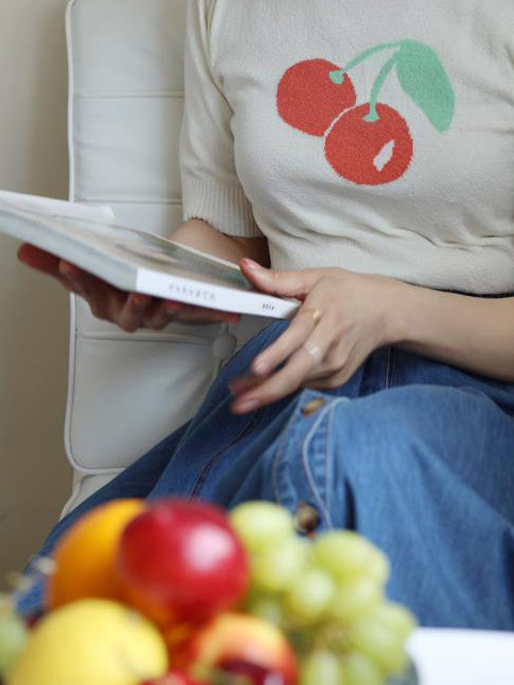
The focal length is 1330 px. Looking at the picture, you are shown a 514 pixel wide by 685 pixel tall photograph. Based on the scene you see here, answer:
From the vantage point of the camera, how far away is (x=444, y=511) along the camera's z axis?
1.00m

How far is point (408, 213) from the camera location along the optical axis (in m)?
1.37

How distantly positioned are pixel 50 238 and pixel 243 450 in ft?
0.96

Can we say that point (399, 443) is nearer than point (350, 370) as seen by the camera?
Yes

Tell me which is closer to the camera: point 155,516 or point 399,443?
point 155,516

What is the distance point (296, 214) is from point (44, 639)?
0.88 meters

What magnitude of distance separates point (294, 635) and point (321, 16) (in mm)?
903

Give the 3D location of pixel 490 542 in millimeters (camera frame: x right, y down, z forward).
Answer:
(176, 152, 1008)

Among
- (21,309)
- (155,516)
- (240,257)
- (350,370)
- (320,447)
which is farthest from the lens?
(21,309)

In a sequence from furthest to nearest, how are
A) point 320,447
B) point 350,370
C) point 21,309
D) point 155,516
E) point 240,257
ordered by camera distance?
point 21,309
point 240,257
point 350,370
point 320,447
point 155,516

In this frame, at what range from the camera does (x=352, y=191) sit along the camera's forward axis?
1.37 m

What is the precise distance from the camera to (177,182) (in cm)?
157

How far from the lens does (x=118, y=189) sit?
61.4 inches

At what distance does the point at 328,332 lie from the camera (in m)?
1.20

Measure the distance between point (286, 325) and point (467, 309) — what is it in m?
0.19

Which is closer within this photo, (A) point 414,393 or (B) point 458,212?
(A) point 414,393

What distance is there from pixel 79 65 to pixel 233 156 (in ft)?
0.73

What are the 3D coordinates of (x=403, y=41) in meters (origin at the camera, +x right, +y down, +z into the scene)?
(0.15, -0.31, 1.36)

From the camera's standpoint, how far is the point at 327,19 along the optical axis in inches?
54.6

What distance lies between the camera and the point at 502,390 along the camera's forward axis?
1.31m

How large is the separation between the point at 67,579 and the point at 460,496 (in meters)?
0.44

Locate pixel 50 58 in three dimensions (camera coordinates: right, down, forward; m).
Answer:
(-0.27, -0.37, 1.73)

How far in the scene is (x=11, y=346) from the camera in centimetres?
185
